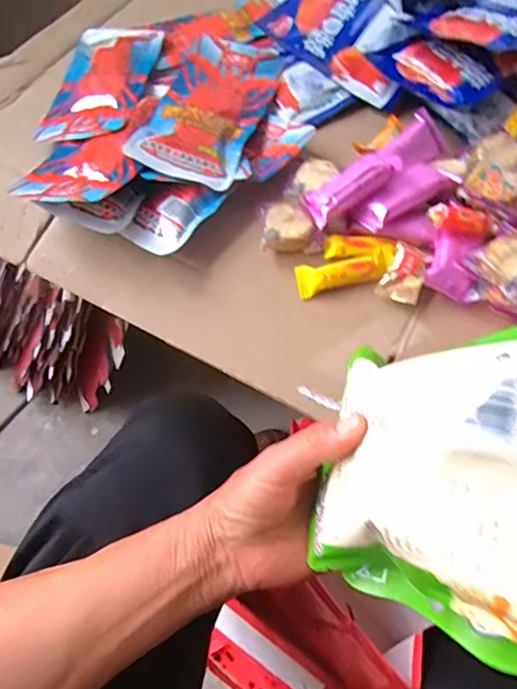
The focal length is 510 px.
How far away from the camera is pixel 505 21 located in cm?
49.6

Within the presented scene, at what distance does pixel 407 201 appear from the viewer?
43.3cm

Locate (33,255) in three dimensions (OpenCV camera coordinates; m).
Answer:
(-0.204, -0.080, 0.464)

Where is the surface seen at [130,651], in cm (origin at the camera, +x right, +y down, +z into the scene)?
(-7.1, 17.1, 28.7)

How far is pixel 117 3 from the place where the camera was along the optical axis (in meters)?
0.639

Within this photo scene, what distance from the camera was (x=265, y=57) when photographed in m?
0.545

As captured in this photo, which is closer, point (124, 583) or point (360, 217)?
point (124, 583)

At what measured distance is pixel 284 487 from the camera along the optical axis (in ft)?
0.922

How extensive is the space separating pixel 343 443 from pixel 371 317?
0.589ft

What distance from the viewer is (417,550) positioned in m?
0.214

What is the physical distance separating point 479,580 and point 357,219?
31.8cm

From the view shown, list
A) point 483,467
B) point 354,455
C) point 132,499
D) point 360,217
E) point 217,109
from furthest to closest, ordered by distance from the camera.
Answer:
point 217,109
point 360,217
point 132,499
point 354,455
point 483,467

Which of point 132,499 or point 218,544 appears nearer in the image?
point 218,544

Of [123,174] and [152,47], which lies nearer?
[123,174]

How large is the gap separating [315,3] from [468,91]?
216 mm

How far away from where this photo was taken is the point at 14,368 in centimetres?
83.4

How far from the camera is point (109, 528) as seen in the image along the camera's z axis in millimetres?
318

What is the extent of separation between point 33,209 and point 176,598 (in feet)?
1.186

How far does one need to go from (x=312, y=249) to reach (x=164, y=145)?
163 millimetres

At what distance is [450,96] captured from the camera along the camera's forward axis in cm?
48.8

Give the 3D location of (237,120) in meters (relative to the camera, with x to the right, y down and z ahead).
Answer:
(-0.021, -0.217, 0.498)

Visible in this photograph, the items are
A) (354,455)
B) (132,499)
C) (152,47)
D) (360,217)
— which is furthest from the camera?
(152,47)

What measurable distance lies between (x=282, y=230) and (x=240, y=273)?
0.052 m
